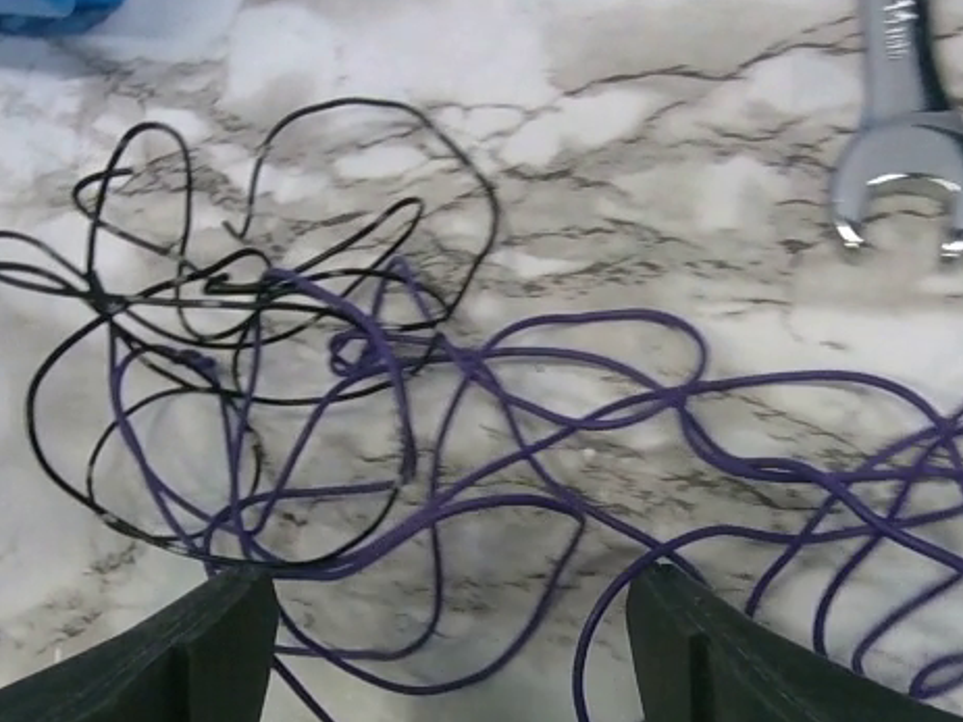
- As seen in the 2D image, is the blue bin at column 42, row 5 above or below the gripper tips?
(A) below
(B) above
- (B) above
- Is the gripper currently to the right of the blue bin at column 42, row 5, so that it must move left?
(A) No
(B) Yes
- (B) Yes
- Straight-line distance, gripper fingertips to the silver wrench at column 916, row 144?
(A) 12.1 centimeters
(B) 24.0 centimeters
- (A) 12.1 centimeters
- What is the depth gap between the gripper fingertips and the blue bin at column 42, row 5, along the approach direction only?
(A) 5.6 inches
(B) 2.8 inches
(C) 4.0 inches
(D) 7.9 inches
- (A) 5.6 inches
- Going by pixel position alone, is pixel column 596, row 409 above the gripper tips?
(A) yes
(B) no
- (A) yes
